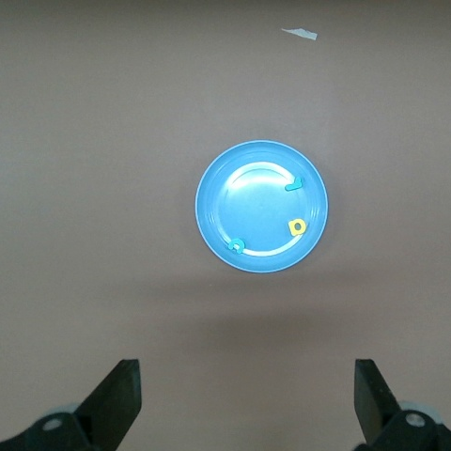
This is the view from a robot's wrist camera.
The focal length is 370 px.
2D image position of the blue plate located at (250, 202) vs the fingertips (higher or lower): higher
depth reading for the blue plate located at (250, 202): 56.3 cm
